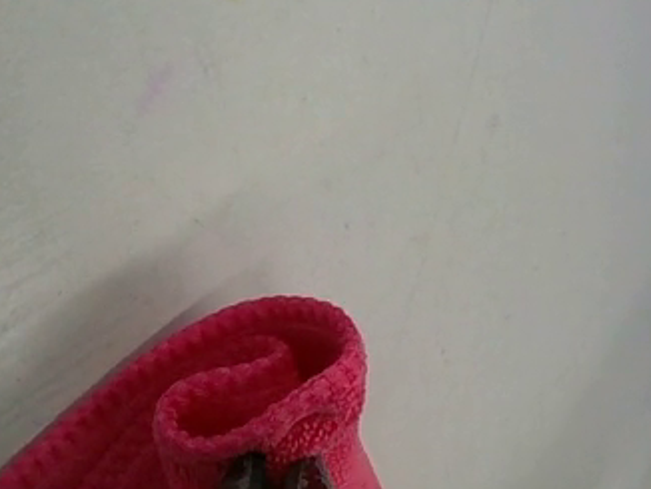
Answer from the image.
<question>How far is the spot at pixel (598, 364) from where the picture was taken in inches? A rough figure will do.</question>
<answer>15 inches</answer>
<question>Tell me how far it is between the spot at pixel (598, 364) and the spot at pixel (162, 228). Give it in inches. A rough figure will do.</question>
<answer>11 inches</answer>
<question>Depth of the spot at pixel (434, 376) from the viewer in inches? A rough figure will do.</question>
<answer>10 inches</answer>
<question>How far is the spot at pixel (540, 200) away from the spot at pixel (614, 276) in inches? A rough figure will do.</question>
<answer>4 inches</answer>
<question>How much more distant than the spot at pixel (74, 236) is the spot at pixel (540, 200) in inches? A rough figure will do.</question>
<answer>6 inches</answer>
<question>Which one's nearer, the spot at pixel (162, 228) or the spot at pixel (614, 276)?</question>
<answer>the spot at pixel (162, 228)</answer>
